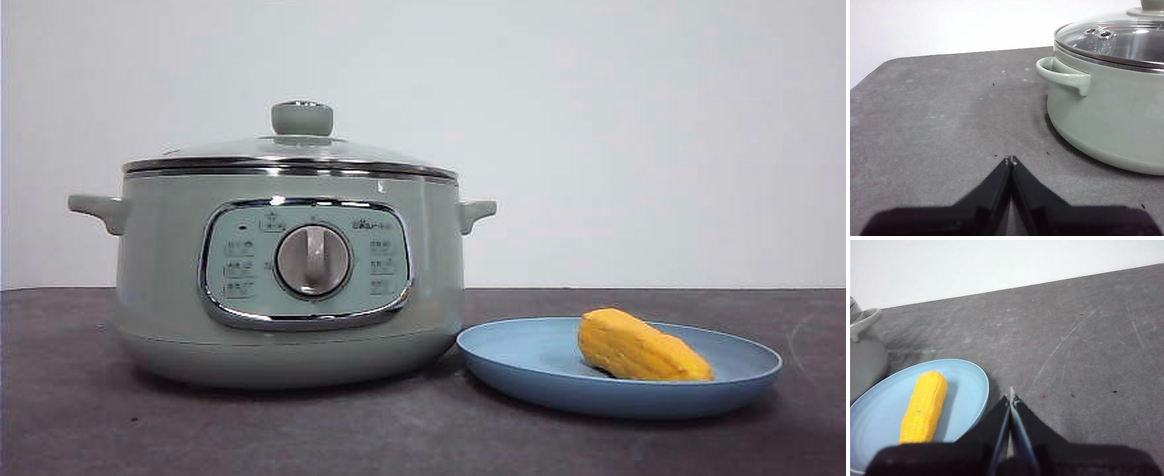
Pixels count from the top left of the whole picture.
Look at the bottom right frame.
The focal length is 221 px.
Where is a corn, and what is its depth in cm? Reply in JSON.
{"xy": [925, 406], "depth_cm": 26.7}
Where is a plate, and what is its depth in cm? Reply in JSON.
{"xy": [970, 388], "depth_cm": 33.3}
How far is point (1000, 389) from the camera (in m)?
0.327
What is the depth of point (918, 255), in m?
0.701
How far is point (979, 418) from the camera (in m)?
0.265
